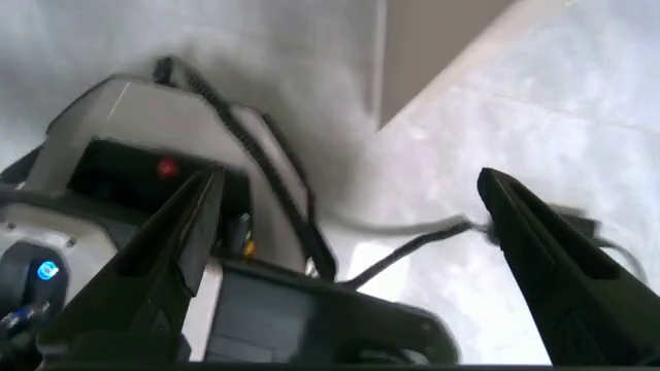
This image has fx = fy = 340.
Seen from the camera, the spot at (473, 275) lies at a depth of seventy-eight centimetres.
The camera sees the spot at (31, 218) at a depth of thirty-four centimetres.
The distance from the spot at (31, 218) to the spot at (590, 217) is ninety-nine centimetres.
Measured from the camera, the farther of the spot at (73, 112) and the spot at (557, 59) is the spot at (557, 59).
